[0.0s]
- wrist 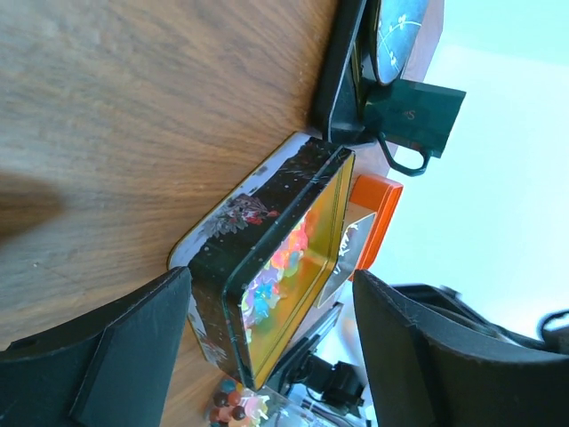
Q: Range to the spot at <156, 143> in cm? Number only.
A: 17.1
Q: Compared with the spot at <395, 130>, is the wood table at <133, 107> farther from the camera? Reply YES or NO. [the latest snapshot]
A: NO
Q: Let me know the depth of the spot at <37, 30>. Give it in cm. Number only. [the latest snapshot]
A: 11.0
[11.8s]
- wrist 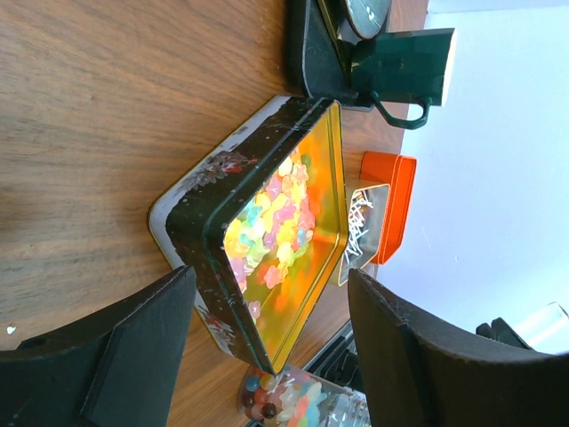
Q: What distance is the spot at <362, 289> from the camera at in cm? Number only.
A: 12.1
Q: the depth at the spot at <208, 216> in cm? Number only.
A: 18.5
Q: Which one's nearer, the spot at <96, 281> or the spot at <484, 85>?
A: spot at <96, 281>
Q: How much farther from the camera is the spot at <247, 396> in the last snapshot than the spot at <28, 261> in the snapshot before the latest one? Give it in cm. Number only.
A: 20.8
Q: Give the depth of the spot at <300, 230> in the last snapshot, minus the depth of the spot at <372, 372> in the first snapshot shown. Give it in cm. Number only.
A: 24.5
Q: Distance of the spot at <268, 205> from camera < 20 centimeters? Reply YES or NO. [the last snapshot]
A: NO
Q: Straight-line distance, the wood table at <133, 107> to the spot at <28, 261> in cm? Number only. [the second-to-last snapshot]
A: 7.6
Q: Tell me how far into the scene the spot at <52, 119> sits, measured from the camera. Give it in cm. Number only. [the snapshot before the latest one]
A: 12.3
